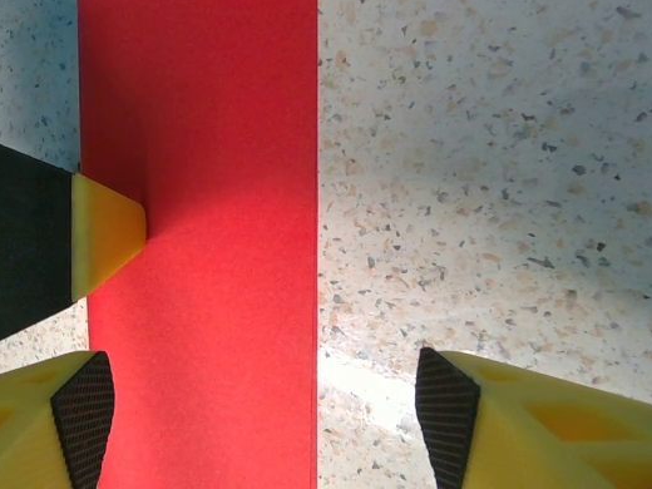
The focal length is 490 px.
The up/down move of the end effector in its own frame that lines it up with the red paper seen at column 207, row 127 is 2 cm up.
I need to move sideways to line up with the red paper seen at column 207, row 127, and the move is 2 cm left.
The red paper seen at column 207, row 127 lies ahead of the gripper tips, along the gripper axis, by 8 cm.
